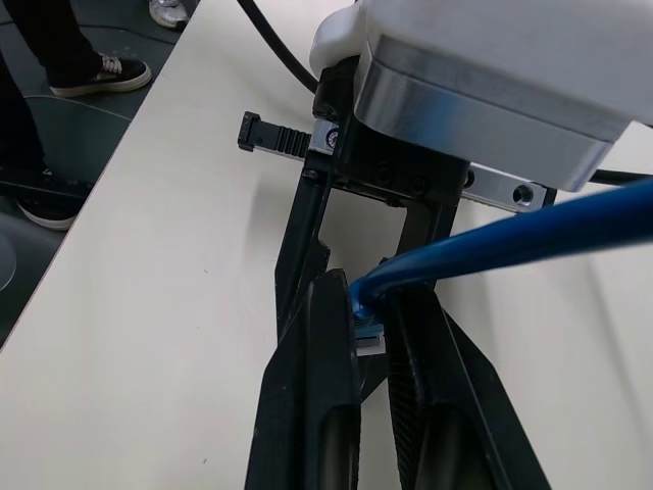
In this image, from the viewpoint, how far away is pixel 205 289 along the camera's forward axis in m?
0.176

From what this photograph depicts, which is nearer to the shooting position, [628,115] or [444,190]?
[628,115]

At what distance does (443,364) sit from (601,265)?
214 mm

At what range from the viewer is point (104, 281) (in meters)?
0.171

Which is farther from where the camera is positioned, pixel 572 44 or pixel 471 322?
pixel 471 322

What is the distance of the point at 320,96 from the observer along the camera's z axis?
118 millimetres

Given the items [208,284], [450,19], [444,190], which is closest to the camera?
[450,19]

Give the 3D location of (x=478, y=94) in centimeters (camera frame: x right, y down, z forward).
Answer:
(2.7, -2.6, 6.9)

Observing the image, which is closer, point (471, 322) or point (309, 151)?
point (309, 151)

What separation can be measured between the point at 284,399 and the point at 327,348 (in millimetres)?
10

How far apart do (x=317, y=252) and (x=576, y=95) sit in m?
0.077

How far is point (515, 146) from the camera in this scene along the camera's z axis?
0.245ft

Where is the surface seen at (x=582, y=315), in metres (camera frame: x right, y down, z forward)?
(0.135, 0.037, 0.207)

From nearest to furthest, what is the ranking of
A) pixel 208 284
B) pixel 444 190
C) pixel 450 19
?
pixel 450 19 < pixel 444 190 < pixel 208 284

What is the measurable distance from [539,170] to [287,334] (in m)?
0.057

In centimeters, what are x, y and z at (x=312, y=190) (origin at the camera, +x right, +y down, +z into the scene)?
(-0.3, -1.6, 12.1)

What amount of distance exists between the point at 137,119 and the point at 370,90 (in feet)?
0.595

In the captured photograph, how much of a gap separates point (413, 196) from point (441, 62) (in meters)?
0.055

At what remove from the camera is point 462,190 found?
0.117 metres

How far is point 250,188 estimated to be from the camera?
20.4cm

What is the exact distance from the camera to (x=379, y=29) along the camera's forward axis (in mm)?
65

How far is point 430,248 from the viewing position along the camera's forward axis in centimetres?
6.2

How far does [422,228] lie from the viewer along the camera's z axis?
12.4 cm
